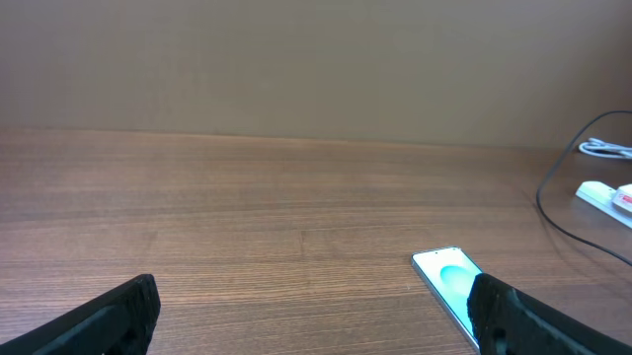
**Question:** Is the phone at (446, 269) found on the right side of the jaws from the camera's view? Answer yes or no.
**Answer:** Yes

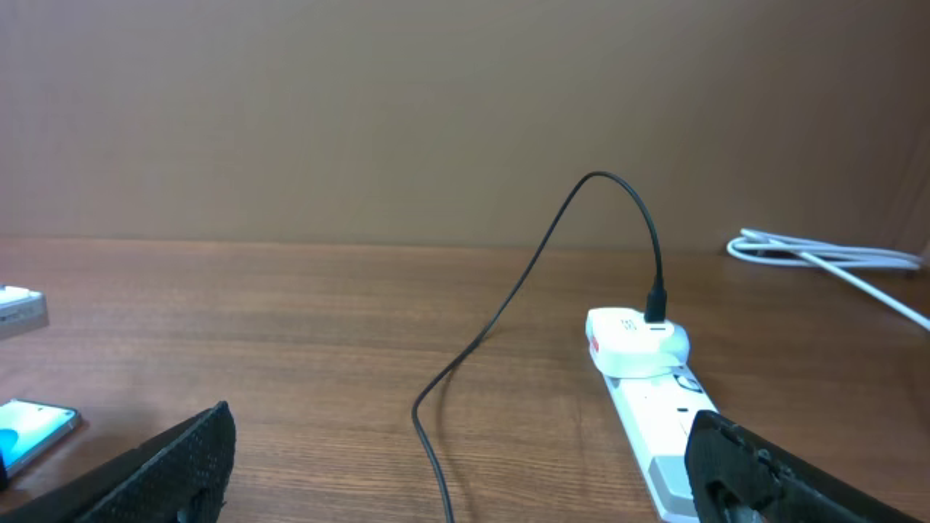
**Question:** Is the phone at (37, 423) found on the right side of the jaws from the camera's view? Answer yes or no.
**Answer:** No

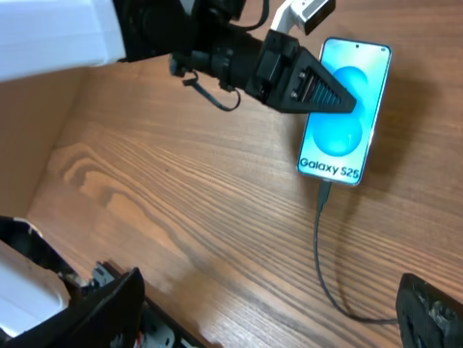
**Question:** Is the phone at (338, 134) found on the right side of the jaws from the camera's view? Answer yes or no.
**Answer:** Yes

